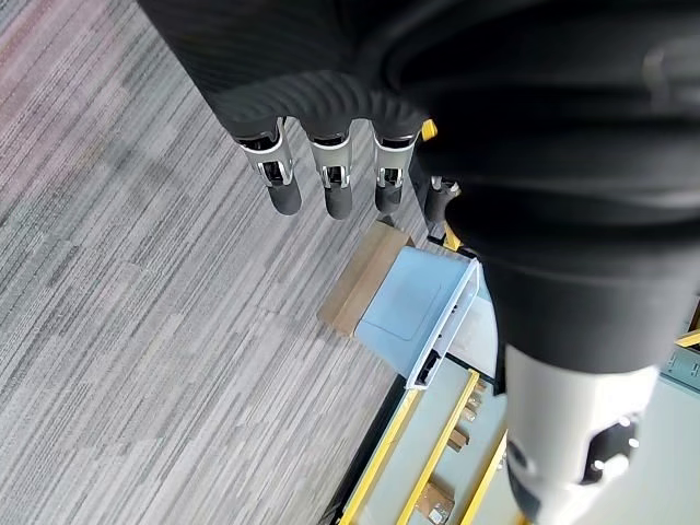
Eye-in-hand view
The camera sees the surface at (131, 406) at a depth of 644 mm.
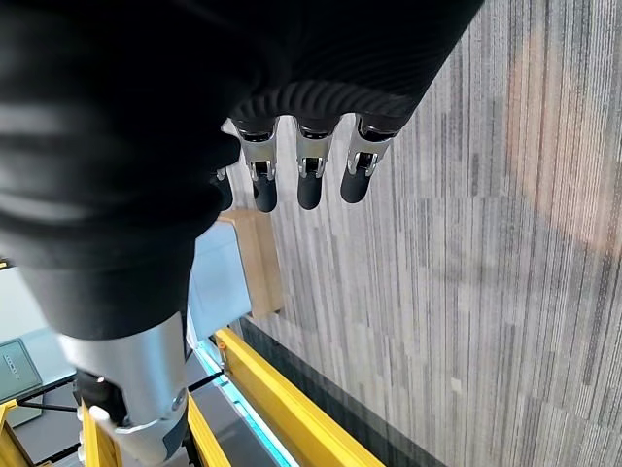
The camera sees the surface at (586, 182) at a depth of 400 mm.
